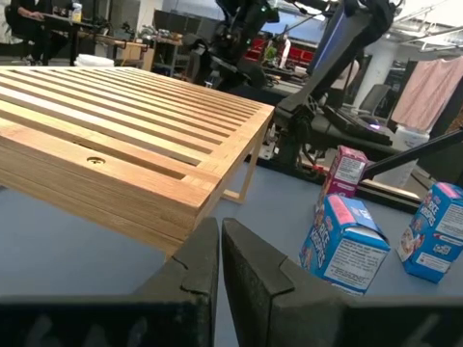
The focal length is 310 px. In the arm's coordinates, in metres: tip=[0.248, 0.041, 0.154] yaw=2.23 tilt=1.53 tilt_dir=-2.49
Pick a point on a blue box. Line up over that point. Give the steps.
Blue box: at (449, 216)
Where the gripper would land: below the image
Gap right in the image ≈ 0.346 m
Gap up in the image ≈ 0.258 m
Image right, in the arm's axes = (cos(yaw), sin(yaw)) = (cos(2.23), sin(2.23)) = (-0.612, 0.790)
Image up, in the arm's axes = (-sin(yaw), cos(yaw)) = (-0.790, -0.612)
Move = gap right × image right + gap up × image up = 0.346 × (-0.612, 0.790) + 0.258 × (-0.790, -0.612) = (-0.416, 0.115) m
Target = tip + move = (0.248, 0.041) + (-0.416, 0.115) = (-0.168, 0.156) m
Distance to move = √((-0.416)² + 0.115²) = 0.432 m
Lined up before the move (within 0.02 m)? 0.432 ≥ 0.02, so no
